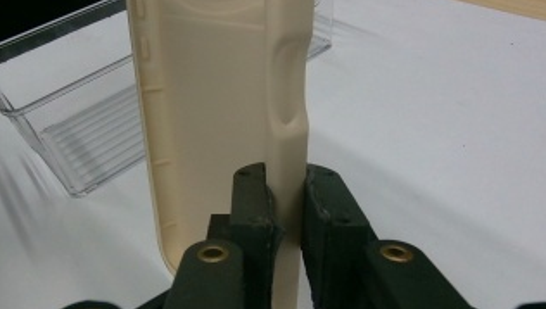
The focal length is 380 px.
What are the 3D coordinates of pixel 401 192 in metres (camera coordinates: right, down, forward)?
(0.074, 0.022, 0.221)

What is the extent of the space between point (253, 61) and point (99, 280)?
0.17 m

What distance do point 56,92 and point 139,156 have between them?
77 mm

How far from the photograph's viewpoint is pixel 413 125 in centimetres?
26.1

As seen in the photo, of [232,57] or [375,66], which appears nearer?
[232,57]

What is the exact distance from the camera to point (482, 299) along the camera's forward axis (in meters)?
0.17

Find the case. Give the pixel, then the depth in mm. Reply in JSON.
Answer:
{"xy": [223, 113], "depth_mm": 97}

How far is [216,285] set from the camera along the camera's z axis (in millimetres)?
60

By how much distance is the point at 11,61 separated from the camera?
253 millimetres

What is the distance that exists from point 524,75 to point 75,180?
0.33m

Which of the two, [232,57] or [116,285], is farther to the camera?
[116,285]

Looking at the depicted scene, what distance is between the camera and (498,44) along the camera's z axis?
1.054 feet

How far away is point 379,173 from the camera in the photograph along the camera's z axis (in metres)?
0.23

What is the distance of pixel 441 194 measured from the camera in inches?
8.56

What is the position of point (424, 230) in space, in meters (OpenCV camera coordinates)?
(0.080, 0.040, 0.202)

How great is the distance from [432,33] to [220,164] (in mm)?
303

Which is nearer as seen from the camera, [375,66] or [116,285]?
[116,285]

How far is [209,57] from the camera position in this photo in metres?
0.10
